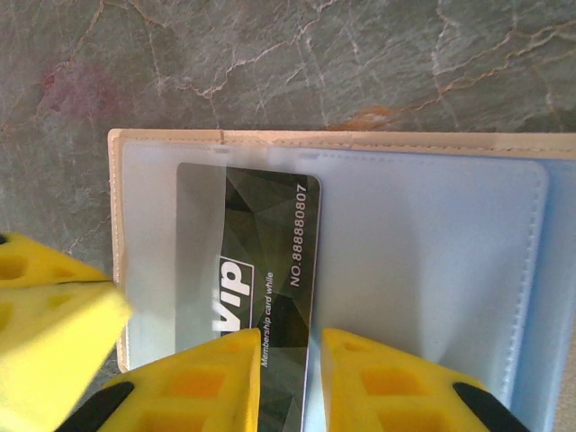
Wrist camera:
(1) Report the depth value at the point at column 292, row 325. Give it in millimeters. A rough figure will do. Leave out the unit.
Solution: 99
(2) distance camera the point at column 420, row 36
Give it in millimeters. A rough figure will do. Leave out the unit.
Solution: 79
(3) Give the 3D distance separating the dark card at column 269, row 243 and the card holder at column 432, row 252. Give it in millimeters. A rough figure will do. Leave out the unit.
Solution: 44
